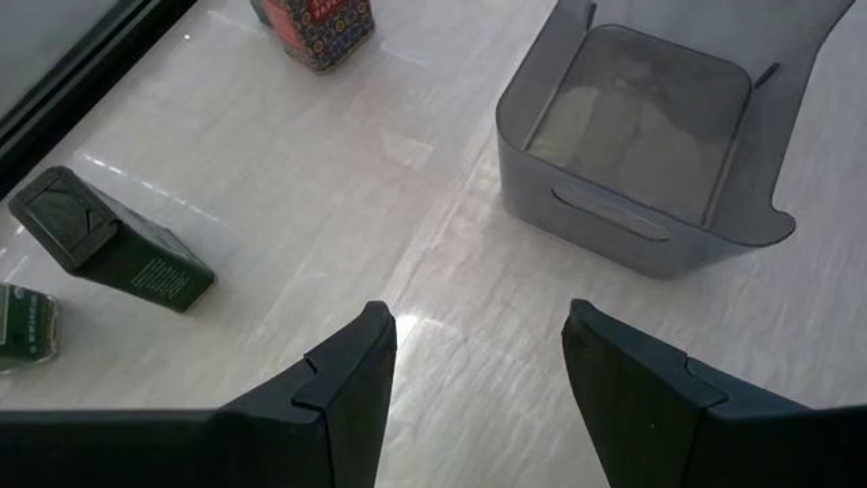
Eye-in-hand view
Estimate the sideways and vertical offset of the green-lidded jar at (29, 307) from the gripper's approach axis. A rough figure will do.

Left 24 centimeters, then down 6 centimeters

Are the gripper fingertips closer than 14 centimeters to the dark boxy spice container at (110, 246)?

No

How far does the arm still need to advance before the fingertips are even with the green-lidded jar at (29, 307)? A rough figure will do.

12 centimeters

